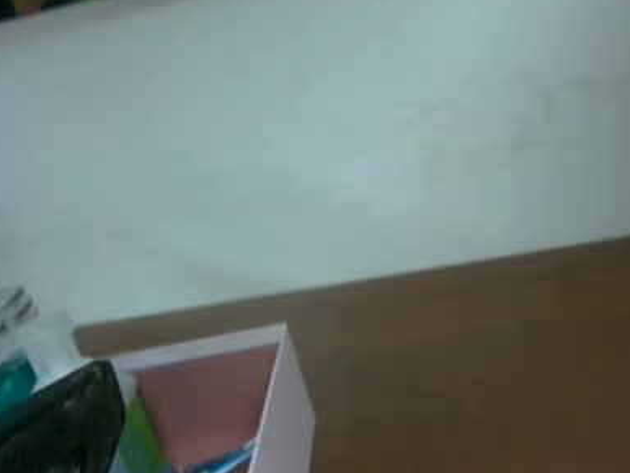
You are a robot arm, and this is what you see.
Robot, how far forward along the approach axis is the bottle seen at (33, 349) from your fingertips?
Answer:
6.8 in
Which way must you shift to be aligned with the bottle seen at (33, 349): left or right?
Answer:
Left
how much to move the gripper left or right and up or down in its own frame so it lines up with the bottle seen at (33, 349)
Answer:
Left by 8.0 in / down by 5.6 in
